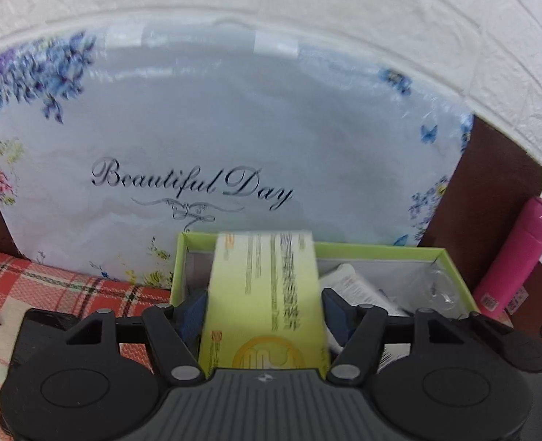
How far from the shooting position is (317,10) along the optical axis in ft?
0.506

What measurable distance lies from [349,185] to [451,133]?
4.25 inches

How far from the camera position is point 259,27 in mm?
155

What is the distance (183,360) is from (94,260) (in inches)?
10.08

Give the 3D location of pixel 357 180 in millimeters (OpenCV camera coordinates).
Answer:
(72, -33, 216)

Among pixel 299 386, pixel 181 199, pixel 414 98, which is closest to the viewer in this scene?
pixel 299 386

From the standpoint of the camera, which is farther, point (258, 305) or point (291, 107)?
point (291, 107)

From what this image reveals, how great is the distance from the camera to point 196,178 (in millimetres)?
206

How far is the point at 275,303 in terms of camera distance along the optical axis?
0.132 m

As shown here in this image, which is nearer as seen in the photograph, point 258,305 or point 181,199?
point 258,305

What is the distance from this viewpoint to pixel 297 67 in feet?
0.532

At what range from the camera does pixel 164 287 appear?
0.922 ft

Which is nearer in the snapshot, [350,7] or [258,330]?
[258,330]

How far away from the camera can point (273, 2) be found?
150 millimetres

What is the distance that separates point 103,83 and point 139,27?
0.048 metres

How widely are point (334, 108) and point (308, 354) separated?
6.26 inches

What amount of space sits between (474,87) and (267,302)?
0.270m

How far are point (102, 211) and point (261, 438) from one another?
0.240 metres

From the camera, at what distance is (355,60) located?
16.3 centimetres

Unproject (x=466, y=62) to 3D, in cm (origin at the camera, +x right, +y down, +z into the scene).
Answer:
(18.2, -14.8, 17.1)

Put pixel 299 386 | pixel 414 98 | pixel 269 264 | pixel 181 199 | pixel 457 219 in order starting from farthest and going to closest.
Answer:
pixel 457 219
pixel 181 199
pixel 414 98
pixel 269 264
pixel 299 386

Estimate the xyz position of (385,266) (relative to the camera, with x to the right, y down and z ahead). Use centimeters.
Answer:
(11.8, 4.7, 26.1)

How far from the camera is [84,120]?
6.47 inches
